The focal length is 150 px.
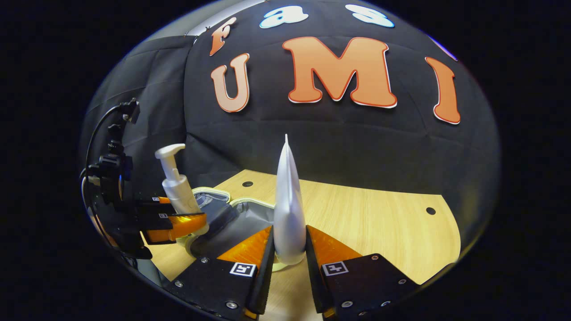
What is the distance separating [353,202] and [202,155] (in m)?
0.87

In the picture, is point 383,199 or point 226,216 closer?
point 226,216

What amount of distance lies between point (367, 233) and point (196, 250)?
1.571ft

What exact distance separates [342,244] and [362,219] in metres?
0.37

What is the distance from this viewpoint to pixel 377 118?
1.183ft

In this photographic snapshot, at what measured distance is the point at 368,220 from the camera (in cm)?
37.4

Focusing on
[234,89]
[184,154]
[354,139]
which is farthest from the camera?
[184,154]

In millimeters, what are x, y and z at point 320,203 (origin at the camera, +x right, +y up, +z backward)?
(124, -159, -492)

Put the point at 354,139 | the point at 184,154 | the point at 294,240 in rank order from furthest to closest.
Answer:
the point at 184,154 → the point at 354,139 → the point at 294,240

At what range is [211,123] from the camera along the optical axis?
691 millimetres

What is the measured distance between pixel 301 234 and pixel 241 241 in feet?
1.05

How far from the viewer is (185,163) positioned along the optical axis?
0.80 m

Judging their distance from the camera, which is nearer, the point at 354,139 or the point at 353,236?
the point at 353,236

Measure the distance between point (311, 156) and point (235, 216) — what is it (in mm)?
375

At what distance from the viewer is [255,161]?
70.9 centimetres

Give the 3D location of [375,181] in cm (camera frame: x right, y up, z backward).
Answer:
(35.5, -7.8, -49.1)

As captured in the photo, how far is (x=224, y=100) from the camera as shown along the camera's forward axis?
574mm

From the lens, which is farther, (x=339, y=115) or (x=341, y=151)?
(x=341, y=151)

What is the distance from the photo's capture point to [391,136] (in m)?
0.37

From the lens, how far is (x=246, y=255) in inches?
3.26

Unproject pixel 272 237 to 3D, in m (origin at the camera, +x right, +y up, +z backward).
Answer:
(-0.013, -0.076, -0.116)

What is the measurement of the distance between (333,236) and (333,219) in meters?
0.08

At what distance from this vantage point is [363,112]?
1.220 feet
